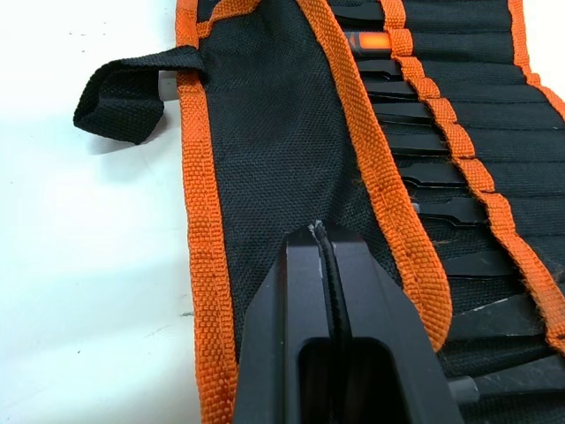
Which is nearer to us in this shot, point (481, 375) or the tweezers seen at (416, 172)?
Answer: Point (481, 375)
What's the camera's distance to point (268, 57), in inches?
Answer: 5.3 in
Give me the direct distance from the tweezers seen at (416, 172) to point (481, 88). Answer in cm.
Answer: 6.6 cm
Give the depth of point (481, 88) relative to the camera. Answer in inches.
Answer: 5.8 in
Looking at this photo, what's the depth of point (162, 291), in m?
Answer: 0.099 m
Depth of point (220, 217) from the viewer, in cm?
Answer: 10.1 cm
